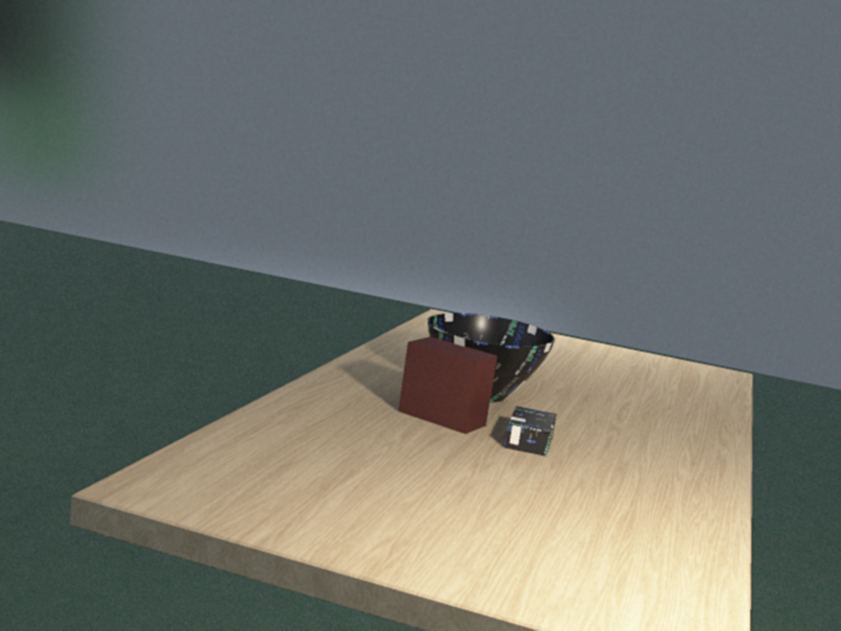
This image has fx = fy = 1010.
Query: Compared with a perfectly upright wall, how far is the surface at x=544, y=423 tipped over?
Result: Approximately 90°
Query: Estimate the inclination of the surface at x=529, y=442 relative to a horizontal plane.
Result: Approximately 90°
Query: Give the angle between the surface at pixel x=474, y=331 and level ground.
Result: Approximately 66°
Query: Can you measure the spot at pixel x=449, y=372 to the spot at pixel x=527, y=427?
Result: Approximately 11.1 cm
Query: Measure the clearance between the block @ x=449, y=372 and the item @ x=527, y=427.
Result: Approximately 3.0 cm
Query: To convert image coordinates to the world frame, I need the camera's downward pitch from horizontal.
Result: Approximately 12°
